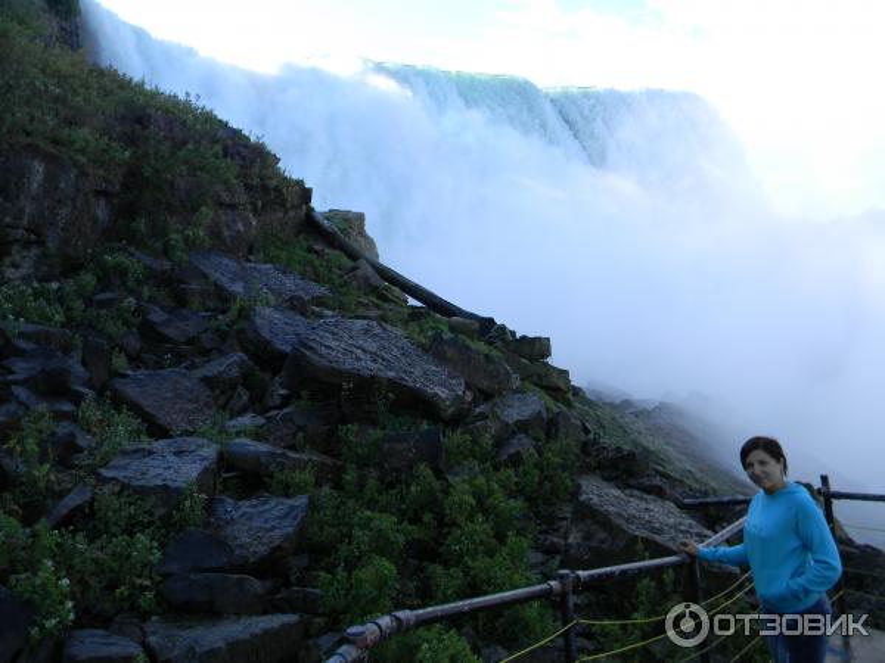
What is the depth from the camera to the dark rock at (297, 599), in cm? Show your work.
Edges: (274, 596), (322, 602)
True size across the line of sight ≈ 37.0 cm
Size in the image = sqrt((322 - 274)^2 + (602 - 596)^2) = 48 px
Focal length ≈ 780 px
Distance from the camera = focal length * true size / size in the image = 780 * 37.0 / 48 = 601.2 cm
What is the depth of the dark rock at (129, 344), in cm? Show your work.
Edges: (132, 329), (132, 358)
True size across the line of sight ≈ 34.8 cm
Size in the image = 358 - 329 = 29 px
Distance from the camera = focal length * true size / size in the image = 780 * 34.8 / 29 = 936.0 cm
